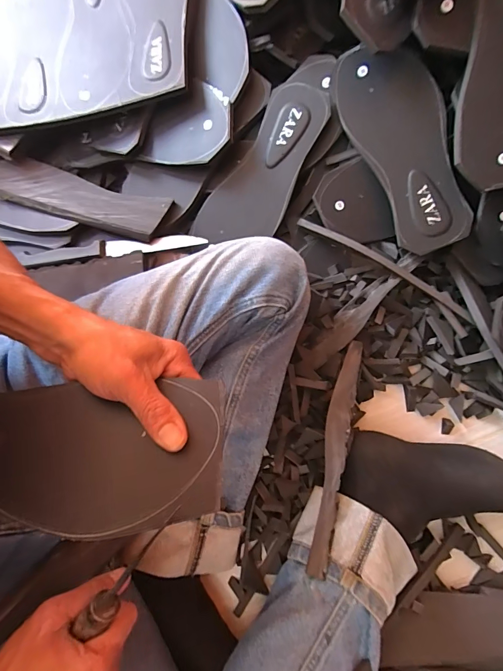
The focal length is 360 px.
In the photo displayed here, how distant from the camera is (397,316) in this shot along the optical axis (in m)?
0.45

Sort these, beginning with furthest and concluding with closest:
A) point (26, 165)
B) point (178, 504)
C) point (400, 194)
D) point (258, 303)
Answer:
point (26, 165), point (400, 194), point (258, 303), point (178, 504)

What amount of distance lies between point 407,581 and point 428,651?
6.4 cm

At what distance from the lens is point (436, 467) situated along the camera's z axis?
1.270 feet

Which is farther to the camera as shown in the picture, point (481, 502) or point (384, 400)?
point (384, 400)

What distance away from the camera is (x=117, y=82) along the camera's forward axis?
449mm

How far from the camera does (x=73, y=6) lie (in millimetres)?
485

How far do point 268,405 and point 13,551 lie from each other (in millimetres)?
264

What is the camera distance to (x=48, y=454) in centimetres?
24.1

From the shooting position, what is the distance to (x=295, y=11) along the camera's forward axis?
44.5 centimetres

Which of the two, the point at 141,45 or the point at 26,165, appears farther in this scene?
the point at 26,165

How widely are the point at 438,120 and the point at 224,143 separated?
245 millimetres

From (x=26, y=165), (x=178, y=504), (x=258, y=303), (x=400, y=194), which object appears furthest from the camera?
(x=26, y=165)

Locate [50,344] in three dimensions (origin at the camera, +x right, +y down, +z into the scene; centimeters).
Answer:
(-14.6, 0.7, 26.0)

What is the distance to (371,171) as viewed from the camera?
428mm

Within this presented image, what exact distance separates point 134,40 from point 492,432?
0.66 metres

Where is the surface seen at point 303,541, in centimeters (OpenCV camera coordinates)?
(5.6, 22.0, 38.2)

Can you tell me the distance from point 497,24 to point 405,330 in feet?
1.05

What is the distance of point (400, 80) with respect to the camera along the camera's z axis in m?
0.41

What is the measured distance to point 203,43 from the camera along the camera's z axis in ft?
1.43

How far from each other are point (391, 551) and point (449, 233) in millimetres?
348

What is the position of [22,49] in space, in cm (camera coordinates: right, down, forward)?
(-30.6, -38.2, 47.7)

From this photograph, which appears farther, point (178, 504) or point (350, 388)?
point (350, 388)
